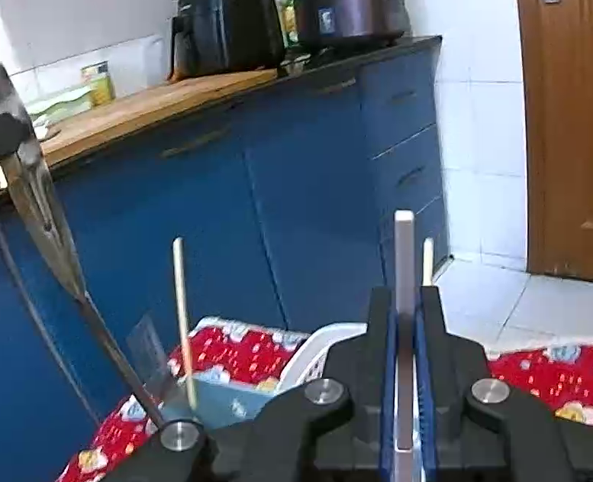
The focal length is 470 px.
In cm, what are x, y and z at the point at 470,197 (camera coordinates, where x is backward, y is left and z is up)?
(-149.5, -58.4, 14.2)

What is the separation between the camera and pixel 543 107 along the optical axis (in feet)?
3.763

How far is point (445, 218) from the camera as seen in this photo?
157.9cm

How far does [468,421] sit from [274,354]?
461 millimetres

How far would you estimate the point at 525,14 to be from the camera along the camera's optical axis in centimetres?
105.5

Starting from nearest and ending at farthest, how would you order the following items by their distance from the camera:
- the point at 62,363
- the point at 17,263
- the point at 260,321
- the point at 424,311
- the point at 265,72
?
the point at 424,311 < the point at 17,263 < the point at 62,363 < the point at 265,72 < the point at 260,321

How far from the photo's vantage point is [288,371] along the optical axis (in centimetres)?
38.3

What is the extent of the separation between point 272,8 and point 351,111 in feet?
1.068

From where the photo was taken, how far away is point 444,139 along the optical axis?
1452 millimetres

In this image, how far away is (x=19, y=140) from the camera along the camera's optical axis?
0.605 feet

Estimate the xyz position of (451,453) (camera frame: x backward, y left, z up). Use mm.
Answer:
(-72, -25, -37)

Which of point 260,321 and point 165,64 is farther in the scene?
point 165,64

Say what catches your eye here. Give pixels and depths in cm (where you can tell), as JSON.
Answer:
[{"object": "white basket", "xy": [315, 348]}, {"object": "flat white utensil handle", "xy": [404, 257]}, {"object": "red floral cloth", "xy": [590, 386], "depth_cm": 35.4}, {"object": "metal utensil", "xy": [49, 218], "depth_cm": 19.8}]

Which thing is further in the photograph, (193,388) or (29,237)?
(29,237)

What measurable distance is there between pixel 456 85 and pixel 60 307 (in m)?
1.241

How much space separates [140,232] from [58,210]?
0.561 m

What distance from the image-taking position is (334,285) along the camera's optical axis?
1.161 metres

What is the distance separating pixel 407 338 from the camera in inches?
4.33
